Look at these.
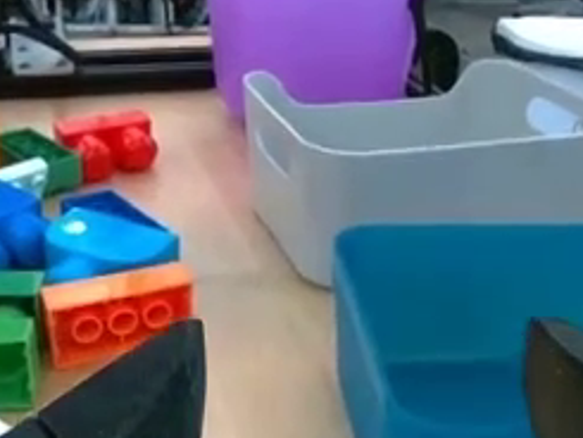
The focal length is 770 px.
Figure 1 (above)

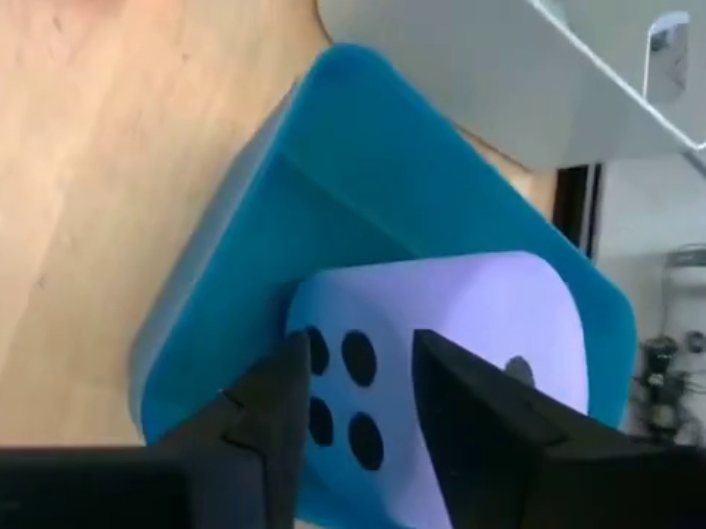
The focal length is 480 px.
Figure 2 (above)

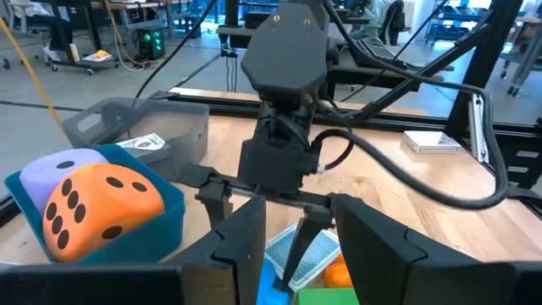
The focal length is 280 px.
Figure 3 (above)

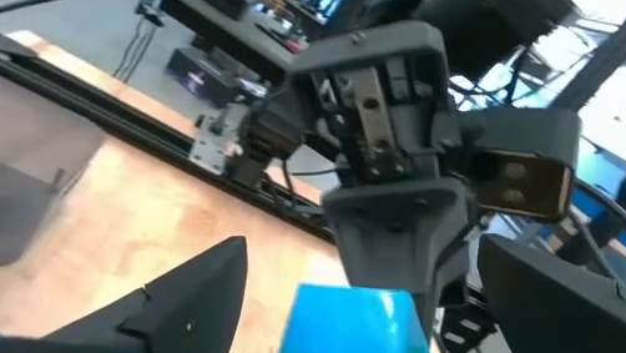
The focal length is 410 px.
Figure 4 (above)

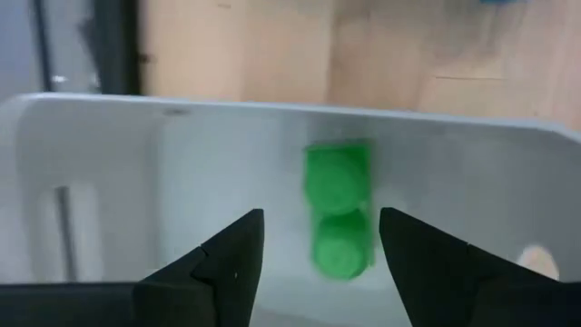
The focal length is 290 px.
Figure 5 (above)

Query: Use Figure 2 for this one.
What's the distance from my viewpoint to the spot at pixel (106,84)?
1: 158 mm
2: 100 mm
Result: 1: 158 mm
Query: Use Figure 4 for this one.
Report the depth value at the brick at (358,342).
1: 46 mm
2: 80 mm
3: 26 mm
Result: 2: 80 mm
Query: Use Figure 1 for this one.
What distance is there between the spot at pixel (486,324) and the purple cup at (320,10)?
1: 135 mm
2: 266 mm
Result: 2: 266 mm
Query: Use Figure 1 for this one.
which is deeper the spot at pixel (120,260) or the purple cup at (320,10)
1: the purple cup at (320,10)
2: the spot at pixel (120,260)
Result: 1: the purple cup at (320,10)
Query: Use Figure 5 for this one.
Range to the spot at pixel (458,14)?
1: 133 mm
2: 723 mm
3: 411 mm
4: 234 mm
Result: 1: 133 mm
